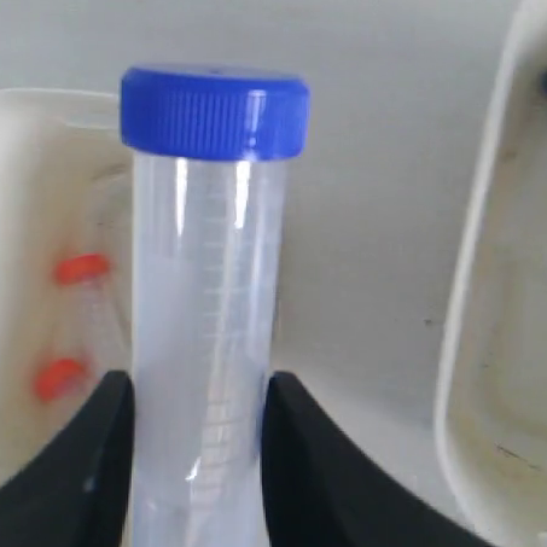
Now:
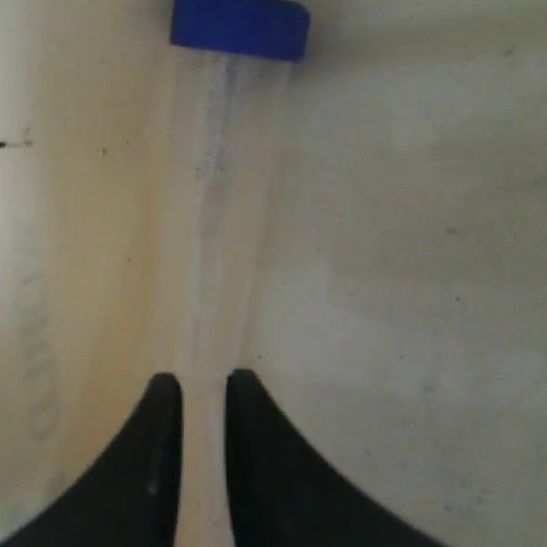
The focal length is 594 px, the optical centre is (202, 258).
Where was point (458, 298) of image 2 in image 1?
out of view
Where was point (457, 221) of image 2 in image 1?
out of view
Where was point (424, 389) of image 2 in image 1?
out of view
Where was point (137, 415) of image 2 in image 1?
on the gripper
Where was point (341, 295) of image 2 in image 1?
out of view
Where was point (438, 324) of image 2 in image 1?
out of view
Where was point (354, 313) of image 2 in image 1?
out of view
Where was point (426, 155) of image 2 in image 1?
out of view
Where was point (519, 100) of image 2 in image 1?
out of view
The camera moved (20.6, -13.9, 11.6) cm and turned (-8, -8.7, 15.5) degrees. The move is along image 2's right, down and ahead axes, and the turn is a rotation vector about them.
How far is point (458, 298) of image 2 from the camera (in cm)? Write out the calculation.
Match in image 1: out of view, so can't triangulate
Depth ≈ 15.0 cm
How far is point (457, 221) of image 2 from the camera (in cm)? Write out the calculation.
Match in image 1: out of view, so can't triangulate
Depth ≈ 14.7 cm
